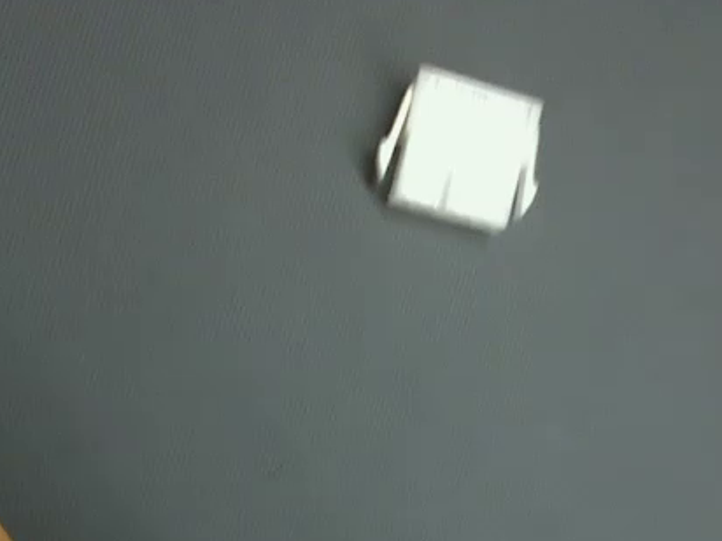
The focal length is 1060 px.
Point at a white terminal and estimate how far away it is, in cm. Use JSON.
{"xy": [458, 151], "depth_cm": 20.1}
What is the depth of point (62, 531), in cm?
20.3
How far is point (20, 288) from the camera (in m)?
0.199
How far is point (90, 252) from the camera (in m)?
0.201
